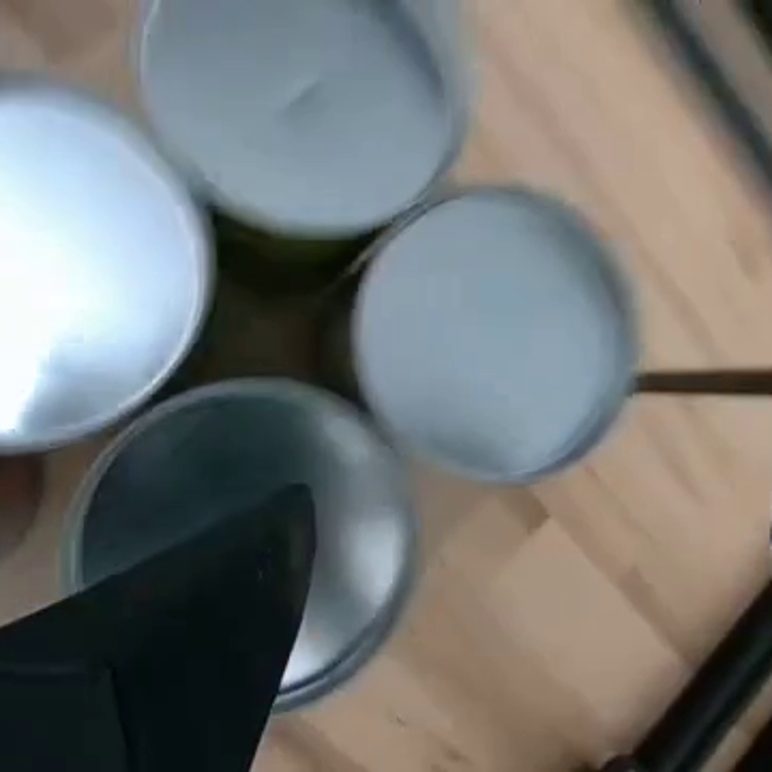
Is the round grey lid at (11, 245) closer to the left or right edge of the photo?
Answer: Left.
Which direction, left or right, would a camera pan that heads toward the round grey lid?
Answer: Left.
